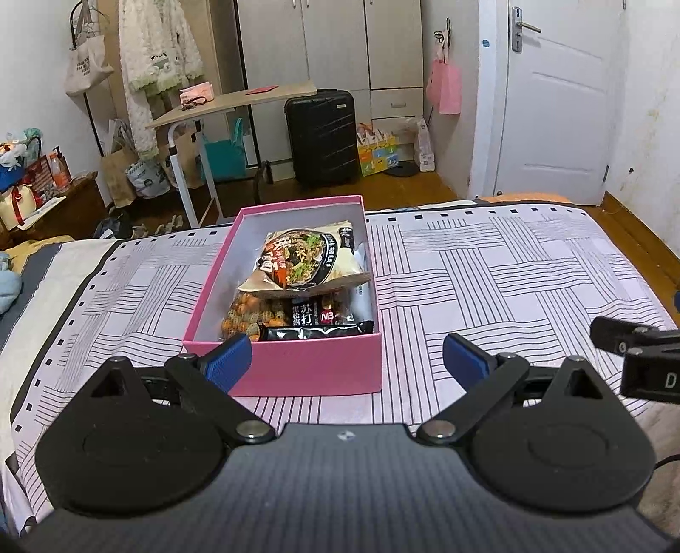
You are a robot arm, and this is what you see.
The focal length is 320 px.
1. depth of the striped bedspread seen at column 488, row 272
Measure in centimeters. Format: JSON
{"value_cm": 49.2}
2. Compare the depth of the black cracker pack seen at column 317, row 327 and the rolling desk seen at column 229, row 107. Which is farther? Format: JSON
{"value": "rolling desk"}
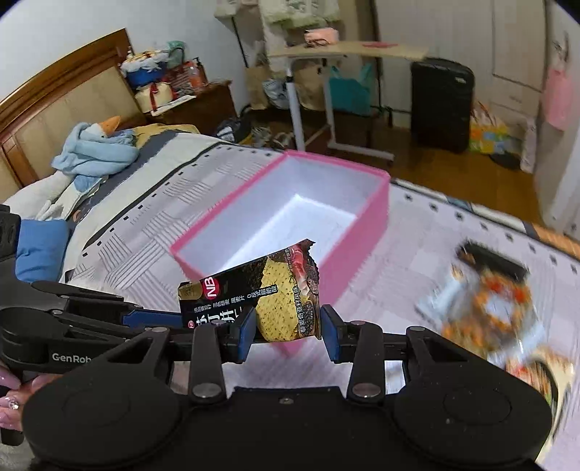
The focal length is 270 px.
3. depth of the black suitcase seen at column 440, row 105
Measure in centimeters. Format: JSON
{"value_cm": 115.0}
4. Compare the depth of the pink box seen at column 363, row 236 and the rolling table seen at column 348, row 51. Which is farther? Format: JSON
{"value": "rolling table"}
